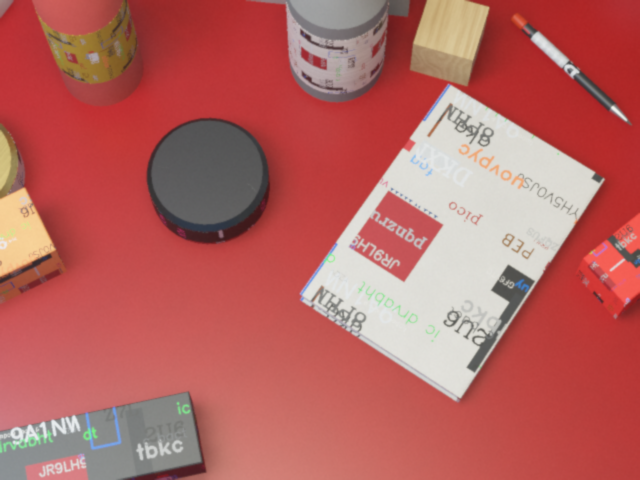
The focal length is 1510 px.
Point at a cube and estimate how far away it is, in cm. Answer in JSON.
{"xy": [449, 39], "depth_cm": 106.5}
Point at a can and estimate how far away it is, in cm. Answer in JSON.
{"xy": [208, 180], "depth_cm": 104.0}
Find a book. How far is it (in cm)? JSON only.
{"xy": [452, 242], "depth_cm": 104.7}
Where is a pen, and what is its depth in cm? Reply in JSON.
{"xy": [568, 66], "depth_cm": 109.7}
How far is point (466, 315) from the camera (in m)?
1.030
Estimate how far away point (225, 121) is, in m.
1.057
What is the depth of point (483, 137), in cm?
107.2
